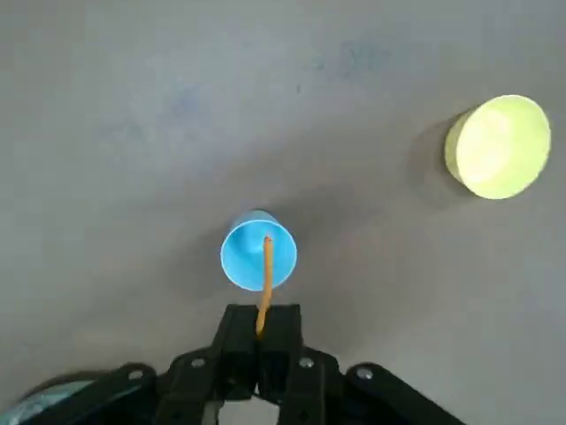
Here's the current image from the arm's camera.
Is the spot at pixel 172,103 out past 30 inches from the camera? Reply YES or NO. NO
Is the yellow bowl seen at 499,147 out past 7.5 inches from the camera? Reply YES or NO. YES
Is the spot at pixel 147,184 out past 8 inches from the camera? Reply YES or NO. YES
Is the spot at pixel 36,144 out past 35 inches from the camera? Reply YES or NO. NO
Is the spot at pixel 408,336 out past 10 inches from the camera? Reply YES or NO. YES
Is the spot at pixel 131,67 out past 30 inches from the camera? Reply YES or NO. NO
